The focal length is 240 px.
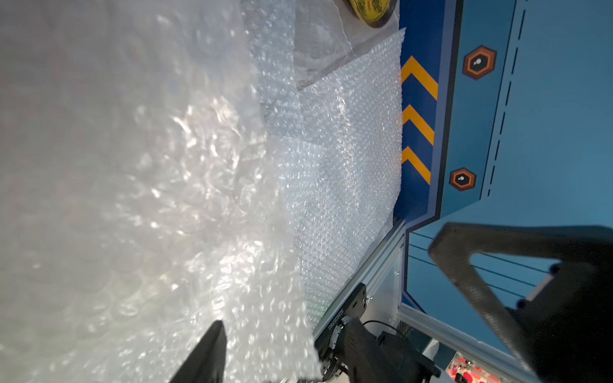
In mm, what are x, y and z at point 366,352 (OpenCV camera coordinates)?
(19, 48, 78)

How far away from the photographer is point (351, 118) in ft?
1.09

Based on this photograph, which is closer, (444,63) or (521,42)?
(521,42)

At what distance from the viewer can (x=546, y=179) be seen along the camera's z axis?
43.2 centimetres

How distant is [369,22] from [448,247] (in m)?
0.31

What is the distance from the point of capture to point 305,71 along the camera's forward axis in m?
0.26

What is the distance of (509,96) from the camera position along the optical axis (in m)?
0.42

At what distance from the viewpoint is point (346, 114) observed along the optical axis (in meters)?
0.33

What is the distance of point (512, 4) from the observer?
0.37 metres

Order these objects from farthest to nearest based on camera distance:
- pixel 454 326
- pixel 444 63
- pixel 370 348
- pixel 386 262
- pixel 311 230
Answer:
pixel 454 326, pixel 386 262, pixel 444 63, pixel 311 230, pixel 370 348

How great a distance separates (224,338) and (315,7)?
28.8 centimetres

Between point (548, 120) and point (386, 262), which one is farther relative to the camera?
point (386, 262)

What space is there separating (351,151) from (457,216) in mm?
342

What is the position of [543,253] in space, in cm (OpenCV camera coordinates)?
(9.6, 2.4, 10.7)

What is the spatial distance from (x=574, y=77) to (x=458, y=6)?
18.6 cm

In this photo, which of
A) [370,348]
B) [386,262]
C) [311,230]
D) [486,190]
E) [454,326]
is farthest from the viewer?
[454,326]

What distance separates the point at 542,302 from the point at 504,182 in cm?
42.7

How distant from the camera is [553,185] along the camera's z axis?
1.412 feet

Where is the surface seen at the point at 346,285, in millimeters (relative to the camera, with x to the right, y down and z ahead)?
(69, 157, 441)

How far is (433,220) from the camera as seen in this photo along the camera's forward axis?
1.911 feet

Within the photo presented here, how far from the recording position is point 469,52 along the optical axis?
42.4 centimetres

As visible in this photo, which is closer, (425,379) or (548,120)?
(425,379)

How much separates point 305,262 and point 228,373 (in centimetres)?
14.1
